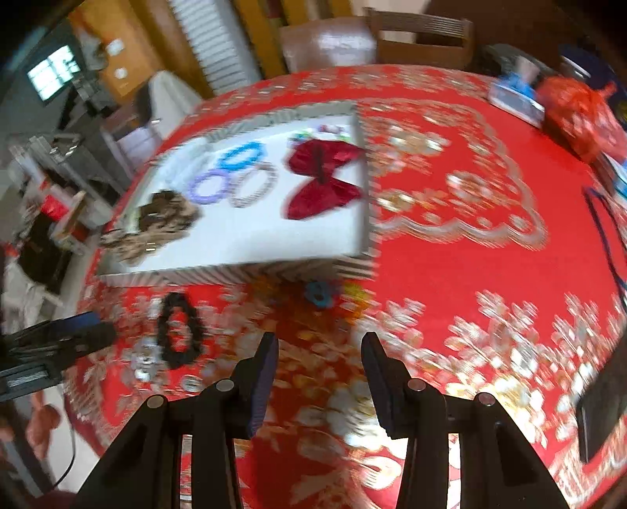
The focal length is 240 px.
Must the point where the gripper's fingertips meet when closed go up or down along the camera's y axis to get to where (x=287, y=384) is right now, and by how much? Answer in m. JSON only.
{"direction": "down", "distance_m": 0.036}

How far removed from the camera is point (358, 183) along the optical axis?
0.212m

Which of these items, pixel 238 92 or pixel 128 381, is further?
pixel 238 92

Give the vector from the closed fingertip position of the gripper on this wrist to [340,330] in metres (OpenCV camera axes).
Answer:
(0.015, -0.001, 0.033)

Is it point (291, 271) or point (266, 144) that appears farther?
point (266, 144)

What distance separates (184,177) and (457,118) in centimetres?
39.1

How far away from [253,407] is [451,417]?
0.222 feet

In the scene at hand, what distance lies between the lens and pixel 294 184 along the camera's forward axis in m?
0.232

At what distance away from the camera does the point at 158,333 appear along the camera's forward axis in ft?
0.619

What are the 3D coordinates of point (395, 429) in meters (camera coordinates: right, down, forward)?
(0.026, 0.050, 0.065)

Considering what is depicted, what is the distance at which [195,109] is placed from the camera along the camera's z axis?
1.617ft

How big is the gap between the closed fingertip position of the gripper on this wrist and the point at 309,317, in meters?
0.043

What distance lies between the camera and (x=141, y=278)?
0.201 meters

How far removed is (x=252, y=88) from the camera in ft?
1.475

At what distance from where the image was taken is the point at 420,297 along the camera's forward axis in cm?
16.0

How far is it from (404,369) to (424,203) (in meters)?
0.161

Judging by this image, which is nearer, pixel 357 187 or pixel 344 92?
pixel 357 187

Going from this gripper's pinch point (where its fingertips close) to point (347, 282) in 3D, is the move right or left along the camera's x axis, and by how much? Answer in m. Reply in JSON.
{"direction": "right", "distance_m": 0.022}

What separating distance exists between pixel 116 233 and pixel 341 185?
261mm

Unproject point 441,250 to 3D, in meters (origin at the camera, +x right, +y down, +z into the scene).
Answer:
(0.098, -0.021, 0.171)

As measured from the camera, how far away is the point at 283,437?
0.137 meters

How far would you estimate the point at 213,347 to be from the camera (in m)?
0.176

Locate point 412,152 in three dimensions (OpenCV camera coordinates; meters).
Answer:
(0.106, -0.139, 0.226)

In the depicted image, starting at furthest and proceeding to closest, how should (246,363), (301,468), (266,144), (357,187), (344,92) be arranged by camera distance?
1. (344,92)
2. (266,144)
3. (357,187)
4. (301,468)
5. (246,363)

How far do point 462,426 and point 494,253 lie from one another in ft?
0.509

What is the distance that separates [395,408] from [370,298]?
0.103m

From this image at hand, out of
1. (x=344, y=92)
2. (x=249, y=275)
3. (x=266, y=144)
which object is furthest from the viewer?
(x=344, y=92)
